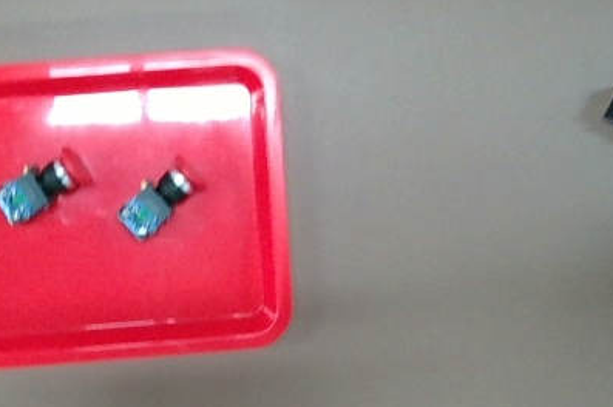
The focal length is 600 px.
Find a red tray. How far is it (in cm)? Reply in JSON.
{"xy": [91, 321], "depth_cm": 56.1}
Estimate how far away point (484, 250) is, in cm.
56.6
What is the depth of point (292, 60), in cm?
53.8
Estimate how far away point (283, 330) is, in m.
0.543
